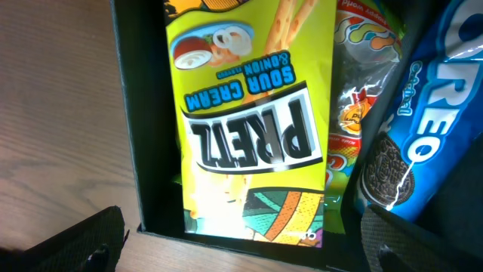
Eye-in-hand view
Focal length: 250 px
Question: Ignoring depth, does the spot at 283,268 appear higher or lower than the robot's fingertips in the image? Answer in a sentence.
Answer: In the image, the spot at 283,268 appears lower than the robot's fingertips.

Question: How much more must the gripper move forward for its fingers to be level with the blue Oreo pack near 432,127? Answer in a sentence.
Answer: It's 5.3 cm.

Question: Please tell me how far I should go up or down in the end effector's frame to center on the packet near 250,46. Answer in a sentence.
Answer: For the arm to point straight at the packet near 250,46, its up/down shift in the end effector's frame is 6.1 cm up.

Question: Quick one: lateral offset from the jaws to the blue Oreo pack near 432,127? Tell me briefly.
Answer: Roughly 10.6 cm right for the blue Oreo pack near 432,127.

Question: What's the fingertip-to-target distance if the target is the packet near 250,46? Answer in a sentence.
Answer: The fingertips are 8.0 cm from the packet near 250,46.

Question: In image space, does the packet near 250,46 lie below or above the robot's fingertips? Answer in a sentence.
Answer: The packet near 250,46 appears above the robot's fingertips in the shot.

